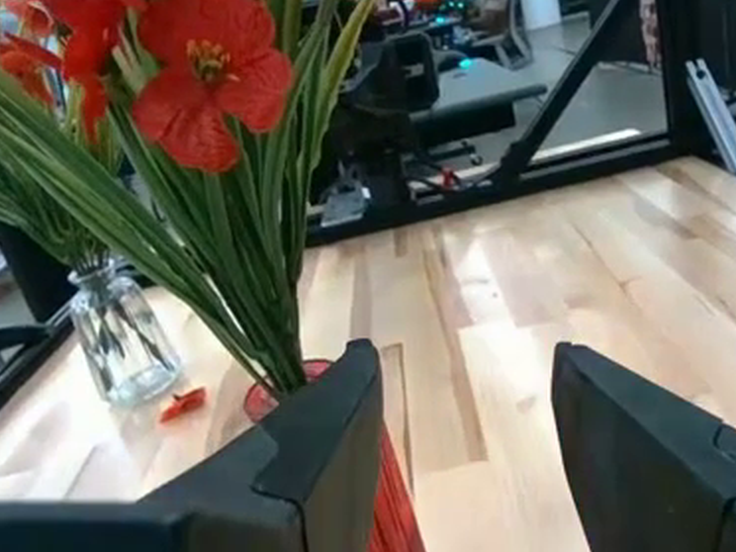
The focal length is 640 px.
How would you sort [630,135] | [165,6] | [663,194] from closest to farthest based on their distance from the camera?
[165,6], [663,194], [630,135]

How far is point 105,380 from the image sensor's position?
20.54 inches

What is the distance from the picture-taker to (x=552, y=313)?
46.5 cm

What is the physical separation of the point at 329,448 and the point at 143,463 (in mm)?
409

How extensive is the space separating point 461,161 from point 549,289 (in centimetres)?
31.3

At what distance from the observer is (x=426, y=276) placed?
0.58 m

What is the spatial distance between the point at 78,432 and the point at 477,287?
1.084ft

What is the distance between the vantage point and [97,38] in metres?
0.12

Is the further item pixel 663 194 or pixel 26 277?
pixel 26 277

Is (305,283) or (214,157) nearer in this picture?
(214,157)

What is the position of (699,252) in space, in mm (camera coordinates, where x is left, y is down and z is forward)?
(-262, -19, 487)

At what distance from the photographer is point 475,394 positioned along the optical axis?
405mm

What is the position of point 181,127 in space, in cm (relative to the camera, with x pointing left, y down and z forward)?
(3.7, -3.0, 13.0)

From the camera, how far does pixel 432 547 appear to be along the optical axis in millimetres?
306

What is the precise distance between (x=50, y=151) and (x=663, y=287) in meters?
0.42

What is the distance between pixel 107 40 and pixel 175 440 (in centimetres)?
37.3

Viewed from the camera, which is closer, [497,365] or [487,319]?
[497,365]

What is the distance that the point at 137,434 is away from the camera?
1.554 feet

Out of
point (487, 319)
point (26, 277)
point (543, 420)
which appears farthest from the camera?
point (26, 277)

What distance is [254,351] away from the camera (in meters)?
0.18

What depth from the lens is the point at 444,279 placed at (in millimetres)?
569

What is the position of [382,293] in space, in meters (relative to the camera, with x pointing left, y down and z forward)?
(-0.015, 0.016, 0.578)

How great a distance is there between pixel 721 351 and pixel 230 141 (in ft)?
1.14
